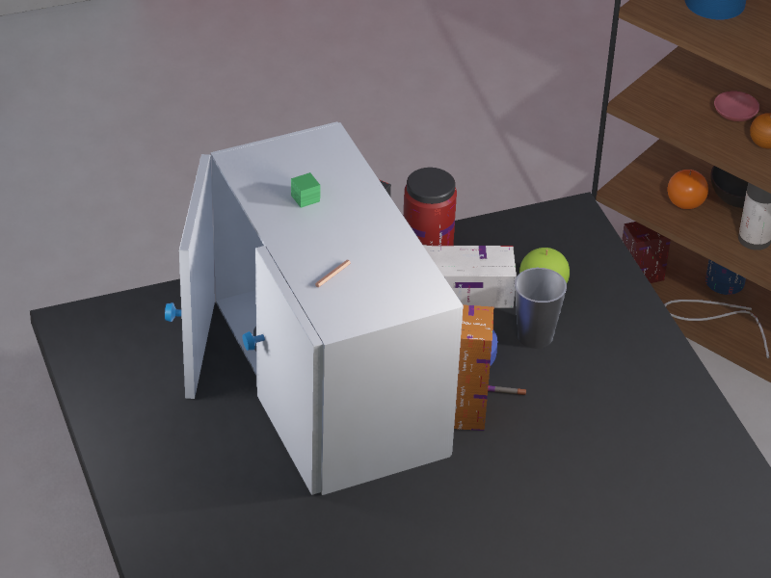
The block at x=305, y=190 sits 3.16m from the camera.
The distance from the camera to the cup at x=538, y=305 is 3.33m.
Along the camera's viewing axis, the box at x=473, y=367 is 3.19m out.
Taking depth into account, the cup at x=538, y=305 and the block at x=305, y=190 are 0.42m apart.
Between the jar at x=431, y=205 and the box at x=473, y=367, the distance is 0.37m.
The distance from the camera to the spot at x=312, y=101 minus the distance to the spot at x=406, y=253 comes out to 1.99m.
